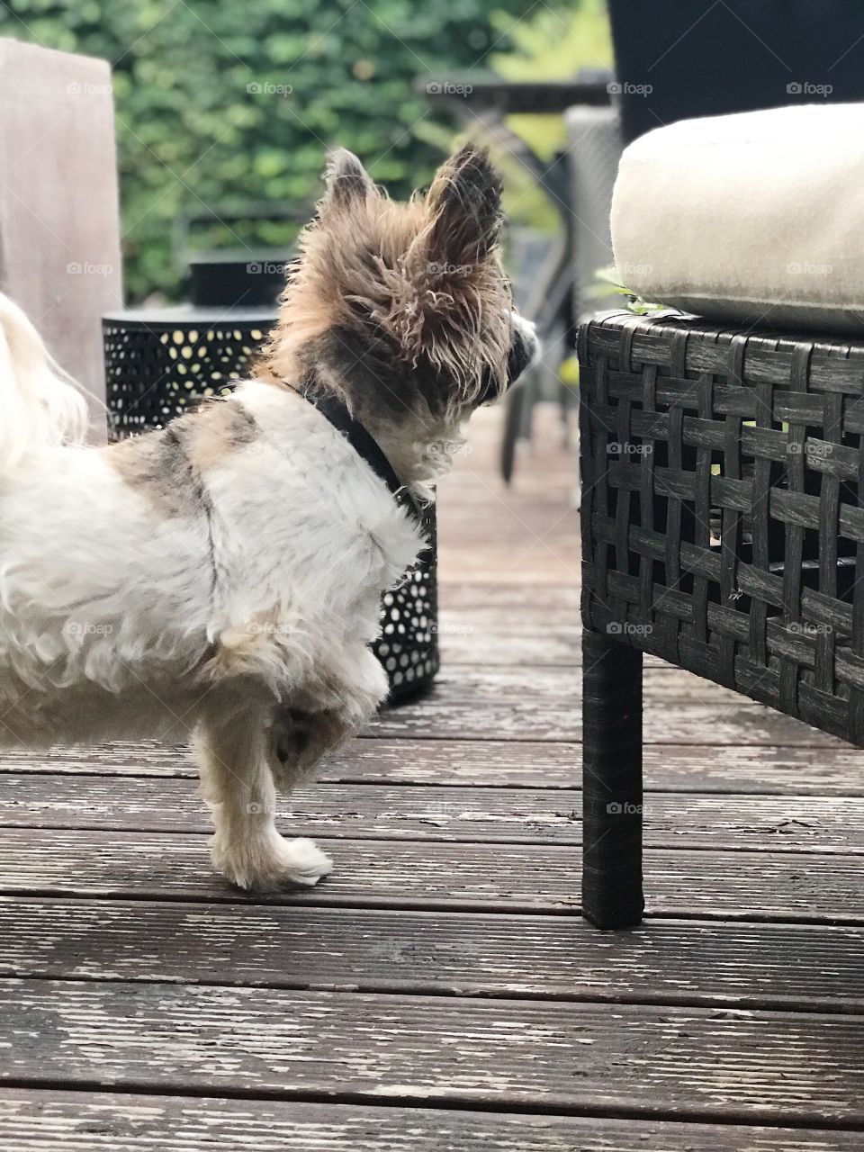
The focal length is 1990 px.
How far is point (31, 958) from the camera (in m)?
1.22
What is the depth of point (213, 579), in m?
1.19
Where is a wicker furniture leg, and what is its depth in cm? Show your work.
Position in the image: (612, 782)
Edges: (607, 637), (612, 928)
Apparent span = sqrt((612 - 607)^2 + (928 - 637)^2) = 291 px
Real span ≈ 18.0 cm
Distance from the camera = focal length * real span / apparent span = 1990 * 18.0 / 291 = 123.1 cm
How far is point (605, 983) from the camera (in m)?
1.17
